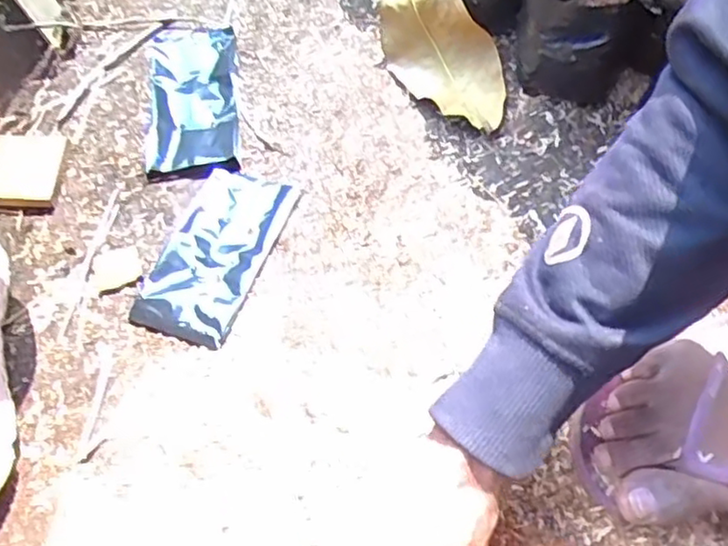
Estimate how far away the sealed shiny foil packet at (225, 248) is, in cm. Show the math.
Edges: (254, 176), (171, 336)
Real size ≈ 13.8 cm
Apparent size = √((254 - 171)² + (336 - 176)²) = 180 px
Focal length ≈ 700 px
Depth = focal length · real size / apparent size = 700 · 13.8 / 180 = 53.7 cm
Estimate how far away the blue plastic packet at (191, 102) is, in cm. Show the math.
Edges: (177, 28), (179, 172)
Real size ≈ 12.6 cm
Apparent size = √((179 - 177)² + (172 - 28)²) = 144 px
Depth = focal length · real size / apparent size = 700 · 12.6 / 144 = 61.2 cm
